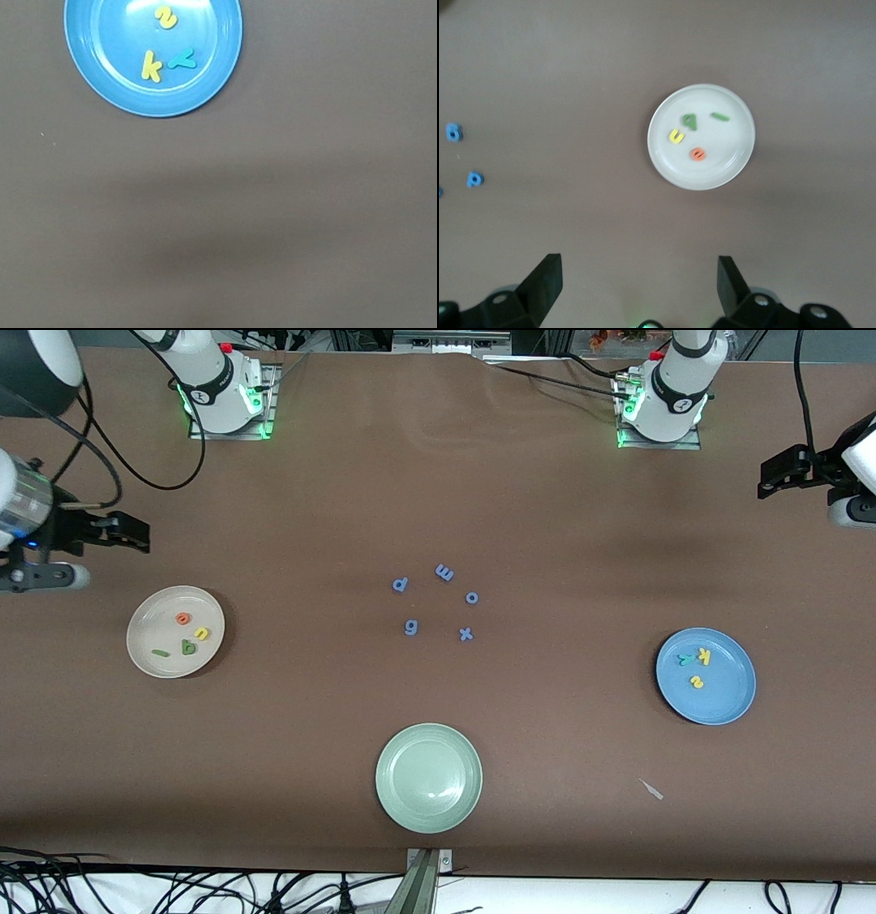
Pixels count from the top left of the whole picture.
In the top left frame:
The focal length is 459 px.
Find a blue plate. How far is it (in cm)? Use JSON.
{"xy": [114, 32], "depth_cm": 52.2}
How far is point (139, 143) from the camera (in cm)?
56.8
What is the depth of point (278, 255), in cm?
62.0
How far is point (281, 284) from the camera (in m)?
0.634
